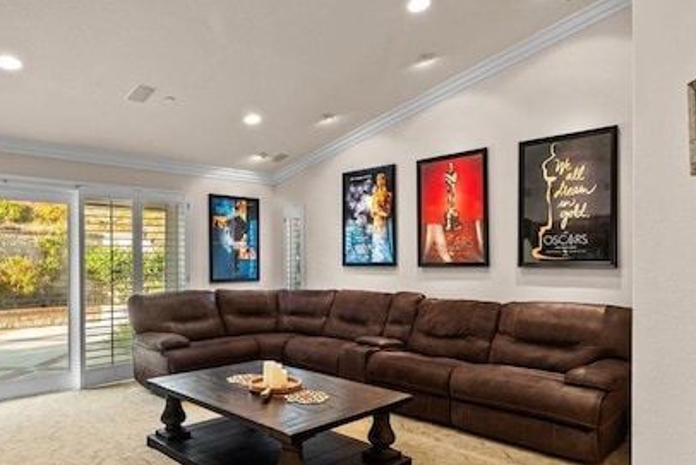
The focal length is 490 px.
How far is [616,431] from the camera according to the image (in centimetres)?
341

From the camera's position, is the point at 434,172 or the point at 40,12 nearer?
the point at 40,12

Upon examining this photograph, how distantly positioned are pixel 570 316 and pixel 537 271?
558mm

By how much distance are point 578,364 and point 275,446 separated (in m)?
2.33

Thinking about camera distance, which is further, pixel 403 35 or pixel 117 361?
pixel 117 361

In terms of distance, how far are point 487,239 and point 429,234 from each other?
0.63 metres

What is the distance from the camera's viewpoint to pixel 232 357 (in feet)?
16.2

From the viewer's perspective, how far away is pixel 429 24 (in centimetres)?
379

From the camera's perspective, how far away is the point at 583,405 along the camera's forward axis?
10.5ft

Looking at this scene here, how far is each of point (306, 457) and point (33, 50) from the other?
323cm

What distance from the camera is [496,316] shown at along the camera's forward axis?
4384 millimetres

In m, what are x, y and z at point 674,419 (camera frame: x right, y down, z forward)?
(0.97, 0.56, 1.53)

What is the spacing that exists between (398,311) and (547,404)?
75.3 inches

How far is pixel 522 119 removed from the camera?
4549mm

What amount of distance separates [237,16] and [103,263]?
10.3 ft

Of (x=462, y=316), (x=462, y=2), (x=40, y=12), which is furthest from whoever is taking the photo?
(x=462, y=316)

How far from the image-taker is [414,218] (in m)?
5.32

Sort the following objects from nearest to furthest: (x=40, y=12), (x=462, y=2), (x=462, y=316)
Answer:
(x=40, y=12) → (x=462, y=2) → (x=462, y=316)

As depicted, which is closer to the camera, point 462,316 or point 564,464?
point 564,464

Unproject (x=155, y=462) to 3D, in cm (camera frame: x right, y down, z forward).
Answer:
(-128, 152, 308)

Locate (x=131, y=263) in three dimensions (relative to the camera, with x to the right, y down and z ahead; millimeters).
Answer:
(-2443, 351, 5307)

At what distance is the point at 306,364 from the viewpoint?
16.5 feet

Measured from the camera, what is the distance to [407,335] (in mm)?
4884
